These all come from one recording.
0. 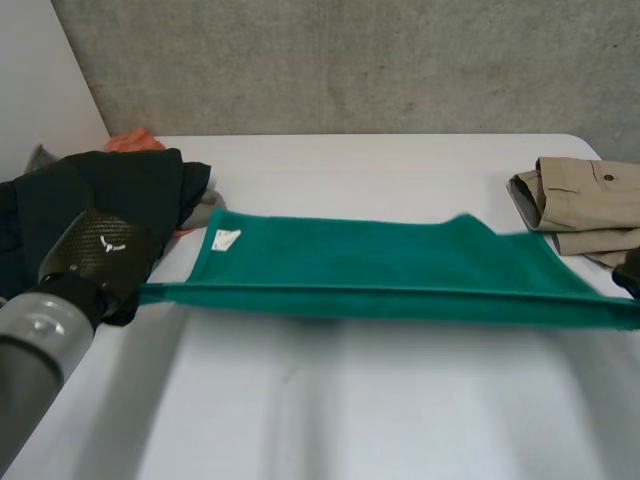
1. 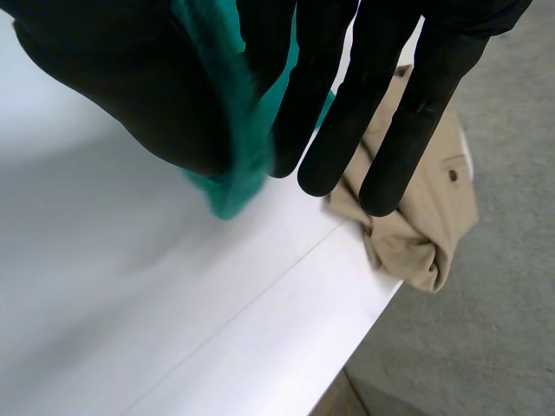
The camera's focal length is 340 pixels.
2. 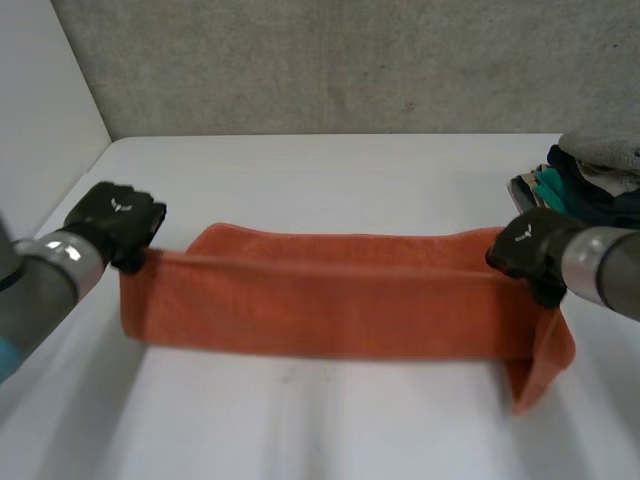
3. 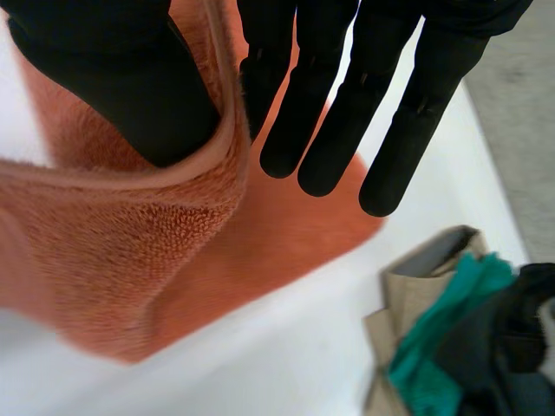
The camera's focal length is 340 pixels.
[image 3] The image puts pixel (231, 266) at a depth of 10.0 in.
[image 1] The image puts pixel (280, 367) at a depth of 12.0 in.
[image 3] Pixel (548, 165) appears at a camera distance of 21.7 in.
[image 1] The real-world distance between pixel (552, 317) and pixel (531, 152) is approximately 15.1 in.
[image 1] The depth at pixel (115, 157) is 9.2 in.
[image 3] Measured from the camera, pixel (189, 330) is 8.9 in away.
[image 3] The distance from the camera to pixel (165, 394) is 8.2 in.
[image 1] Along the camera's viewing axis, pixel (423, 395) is 44.2 in out.
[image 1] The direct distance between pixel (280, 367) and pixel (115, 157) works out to 8.8 in.
